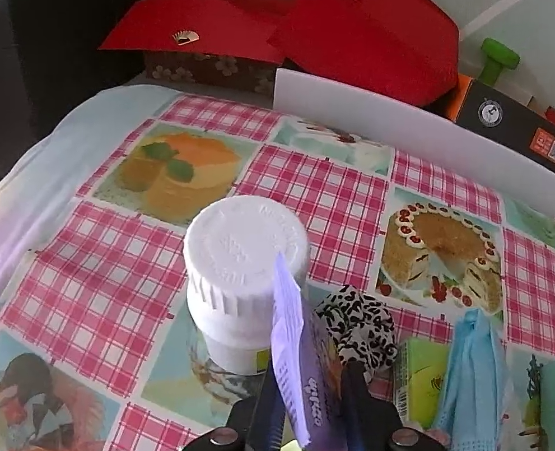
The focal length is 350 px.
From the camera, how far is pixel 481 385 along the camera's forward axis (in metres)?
0.14

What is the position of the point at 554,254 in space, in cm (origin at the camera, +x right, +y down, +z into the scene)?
(29.0, 1.8, 27.6)

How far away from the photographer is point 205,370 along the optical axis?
196 mm

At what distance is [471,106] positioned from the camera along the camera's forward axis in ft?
1.06

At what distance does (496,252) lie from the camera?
0.885 ft

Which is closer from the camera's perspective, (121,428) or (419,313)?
(121,428)

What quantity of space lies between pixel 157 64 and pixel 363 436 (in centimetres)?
65.4

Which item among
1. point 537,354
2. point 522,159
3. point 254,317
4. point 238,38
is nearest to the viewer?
point 254,317

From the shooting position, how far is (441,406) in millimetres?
145

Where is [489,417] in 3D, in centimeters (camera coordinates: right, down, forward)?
(10.6, 9.3, 12.8)

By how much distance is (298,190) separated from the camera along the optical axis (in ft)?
0.96

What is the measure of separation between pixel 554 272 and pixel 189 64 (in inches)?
24.00

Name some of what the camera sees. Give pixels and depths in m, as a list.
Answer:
- white-capped plastic jar (242, 278): 0.124 m
- checked tablecloth (108, 273): 0.229 m
- flat purple printed packet (304, 379): 0.084 m

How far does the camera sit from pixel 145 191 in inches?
11.00

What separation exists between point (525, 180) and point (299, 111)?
0.953 feet

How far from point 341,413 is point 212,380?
12.5cm

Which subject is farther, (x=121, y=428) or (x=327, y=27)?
(x=327, y=27)

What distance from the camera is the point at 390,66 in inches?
13.40
